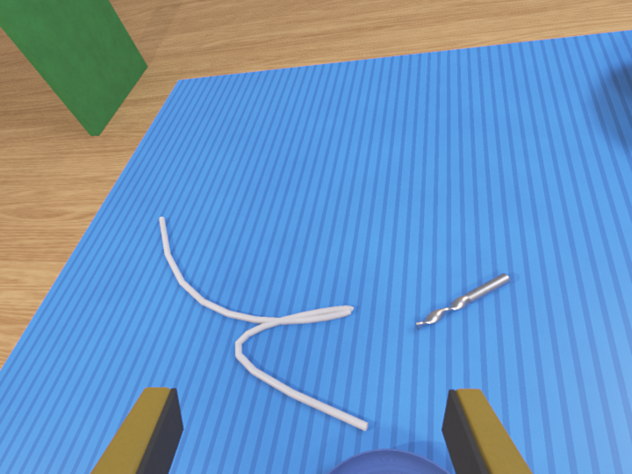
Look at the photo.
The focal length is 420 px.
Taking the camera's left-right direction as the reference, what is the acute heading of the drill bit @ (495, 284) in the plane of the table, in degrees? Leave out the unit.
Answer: 24
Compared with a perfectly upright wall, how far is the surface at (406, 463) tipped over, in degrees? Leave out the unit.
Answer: 42
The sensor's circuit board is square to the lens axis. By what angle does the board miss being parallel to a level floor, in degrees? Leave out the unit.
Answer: 39
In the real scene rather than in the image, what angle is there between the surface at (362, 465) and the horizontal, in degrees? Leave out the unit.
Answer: 49
